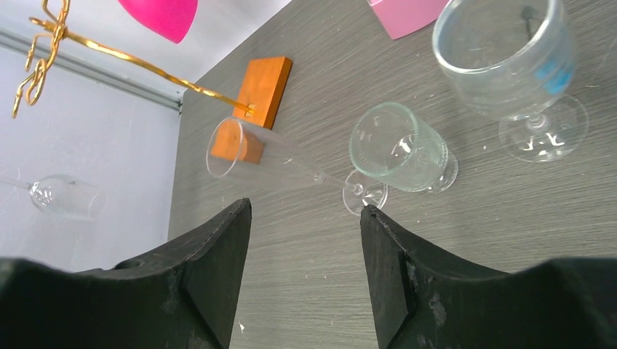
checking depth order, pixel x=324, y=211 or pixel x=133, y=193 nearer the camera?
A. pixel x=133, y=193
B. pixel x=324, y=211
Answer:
B
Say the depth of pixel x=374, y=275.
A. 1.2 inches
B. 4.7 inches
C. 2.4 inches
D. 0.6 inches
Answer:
B
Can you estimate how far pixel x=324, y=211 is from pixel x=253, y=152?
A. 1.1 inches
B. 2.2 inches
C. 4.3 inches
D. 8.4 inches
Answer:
D
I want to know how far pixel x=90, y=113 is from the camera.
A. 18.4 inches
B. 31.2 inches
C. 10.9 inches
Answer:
B
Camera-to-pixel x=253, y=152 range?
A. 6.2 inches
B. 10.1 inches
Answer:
B
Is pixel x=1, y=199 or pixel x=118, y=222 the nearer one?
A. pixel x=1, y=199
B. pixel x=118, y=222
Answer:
A
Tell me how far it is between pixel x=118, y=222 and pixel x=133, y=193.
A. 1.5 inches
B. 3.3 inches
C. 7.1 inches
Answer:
B
